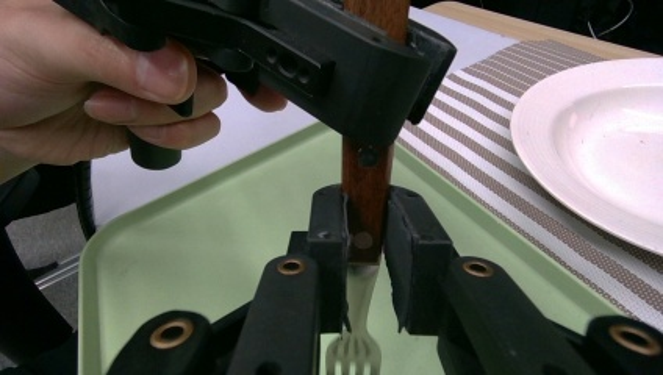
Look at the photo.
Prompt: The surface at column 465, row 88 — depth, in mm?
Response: It's about 355 mm away.

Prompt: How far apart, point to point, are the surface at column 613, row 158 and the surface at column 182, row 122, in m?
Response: Close to 0.295 m.

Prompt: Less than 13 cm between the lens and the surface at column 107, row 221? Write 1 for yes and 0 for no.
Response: 0

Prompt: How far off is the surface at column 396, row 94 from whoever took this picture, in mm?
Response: Estimated at 83 mm.

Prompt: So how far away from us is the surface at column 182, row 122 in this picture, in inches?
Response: 6.2 in, roughly.

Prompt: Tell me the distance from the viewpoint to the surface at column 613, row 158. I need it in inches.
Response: Around 9.9 in.

